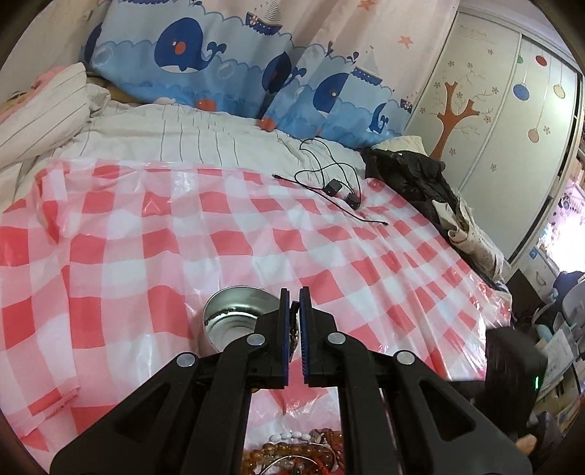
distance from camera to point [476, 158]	1.048 m
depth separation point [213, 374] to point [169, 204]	0.282 m
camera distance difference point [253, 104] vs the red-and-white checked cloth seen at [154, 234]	0.573 m
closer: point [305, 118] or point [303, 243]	Point [303, 243]
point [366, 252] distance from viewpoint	0.431 m
